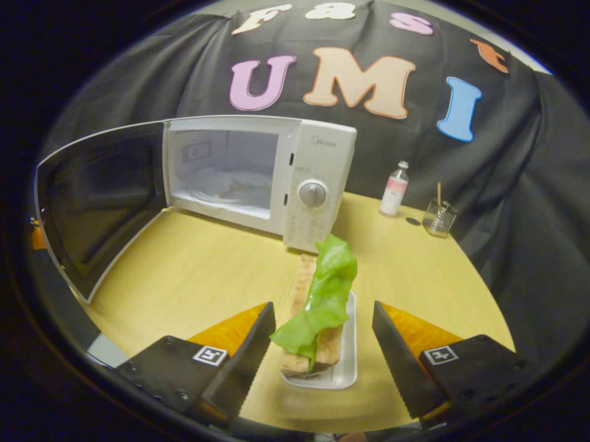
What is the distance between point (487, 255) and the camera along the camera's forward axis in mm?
559

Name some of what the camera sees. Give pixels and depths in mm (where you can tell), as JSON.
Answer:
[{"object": "small white tray", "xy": [349, 362]}, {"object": "white microwave", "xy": [315, 178], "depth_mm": 287}, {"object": "stick", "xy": [439, 194], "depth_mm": 509}, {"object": "small bottle", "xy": [395, 188], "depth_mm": 527}, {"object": "green lettuce leaf", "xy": [324, 294]}]

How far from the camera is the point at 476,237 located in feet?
1.979

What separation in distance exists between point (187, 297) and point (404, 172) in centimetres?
63.0

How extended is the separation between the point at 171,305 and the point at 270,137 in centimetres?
37.0

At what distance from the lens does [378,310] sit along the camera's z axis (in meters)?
0.120

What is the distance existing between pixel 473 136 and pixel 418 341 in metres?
0.813

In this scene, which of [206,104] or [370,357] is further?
[206,104]

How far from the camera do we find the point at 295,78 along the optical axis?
0.550 metres

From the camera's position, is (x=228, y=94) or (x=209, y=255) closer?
(x=209, y=255)

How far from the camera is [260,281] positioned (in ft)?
0.948

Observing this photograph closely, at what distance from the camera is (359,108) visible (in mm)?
550

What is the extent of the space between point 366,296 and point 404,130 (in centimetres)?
62.0

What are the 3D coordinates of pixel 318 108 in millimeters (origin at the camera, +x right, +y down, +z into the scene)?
(67, -455, 591)

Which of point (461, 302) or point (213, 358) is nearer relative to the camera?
point (213, 358)

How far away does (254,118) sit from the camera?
0.931ft

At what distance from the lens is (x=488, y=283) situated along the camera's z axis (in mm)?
511

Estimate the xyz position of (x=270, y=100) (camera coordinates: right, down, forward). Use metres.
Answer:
(-0.112, -0.515, 0.613)
